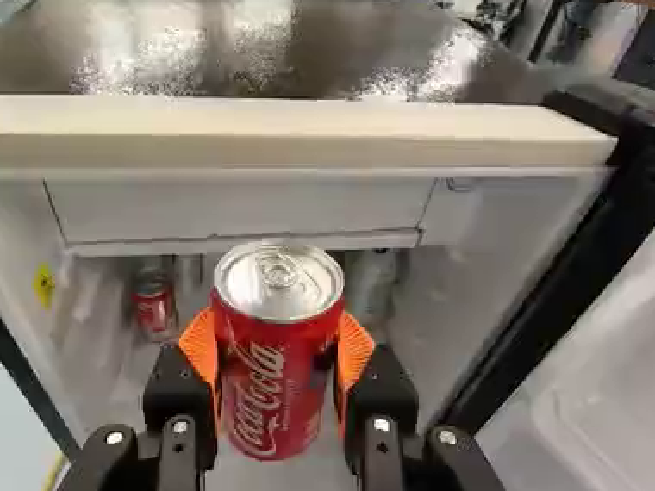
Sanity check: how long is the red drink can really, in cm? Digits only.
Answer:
8.2
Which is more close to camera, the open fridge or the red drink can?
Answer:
red drink can
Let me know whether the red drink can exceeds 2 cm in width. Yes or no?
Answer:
yes
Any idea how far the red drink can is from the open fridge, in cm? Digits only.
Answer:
15.1
